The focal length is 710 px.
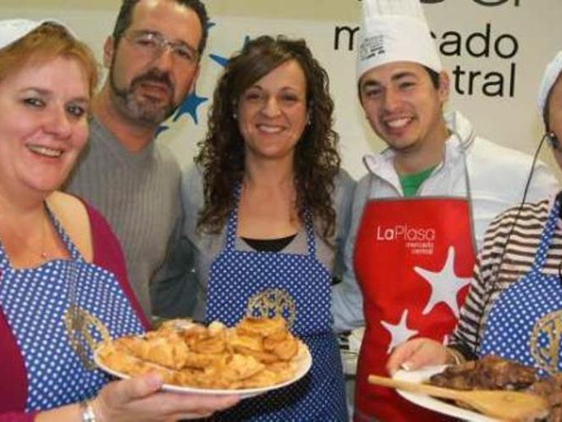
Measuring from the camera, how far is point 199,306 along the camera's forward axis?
7.28 ft

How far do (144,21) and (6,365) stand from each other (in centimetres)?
114

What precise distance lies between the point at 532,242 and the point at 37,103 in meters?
1.08

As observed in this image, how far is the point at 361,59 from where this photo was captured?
2140 mm

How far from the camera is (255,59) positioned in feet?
6.86

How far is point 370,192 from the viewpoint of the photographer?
7.09 ft

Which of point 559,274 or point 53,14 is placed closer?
point 559,274

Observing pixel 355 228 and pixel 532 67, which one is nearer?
pixel 355 228

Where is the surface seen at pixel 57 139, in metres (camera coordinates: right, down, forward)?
(-0.43, -0.14, 1.38)

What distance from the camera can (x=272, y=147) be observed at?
210 centimetres

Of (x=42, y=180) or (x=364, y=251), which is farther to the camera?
(x=364, y=251)

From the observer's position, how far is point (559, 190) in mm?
1695

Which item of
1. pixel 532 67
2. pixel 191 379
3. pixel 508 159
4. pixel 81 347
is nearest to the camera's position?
pixel 191 379

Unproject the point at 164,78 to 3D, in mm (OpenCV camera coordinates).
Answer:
(-333, -379, 2048)

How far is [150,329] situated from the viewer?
1.69 metres

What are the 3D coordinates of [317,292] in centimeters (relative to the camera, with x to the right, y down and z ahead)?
(11, 24, 206)

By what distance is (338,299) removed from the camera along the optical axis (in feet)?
7.48

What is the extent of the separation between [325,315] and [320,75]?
0.75 m

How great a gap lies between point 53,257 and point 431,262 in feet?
3.30

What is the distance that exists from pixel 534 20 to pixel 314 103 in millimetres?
1152

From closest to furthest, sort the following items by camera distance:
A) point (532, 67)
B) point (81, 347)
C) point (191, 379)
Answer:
point (191, 379) → point (81, 347) → point (532, 67)

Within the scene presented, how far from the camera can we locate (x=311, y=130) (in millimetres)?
2260

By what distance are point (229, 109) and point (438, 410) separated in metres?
1.31
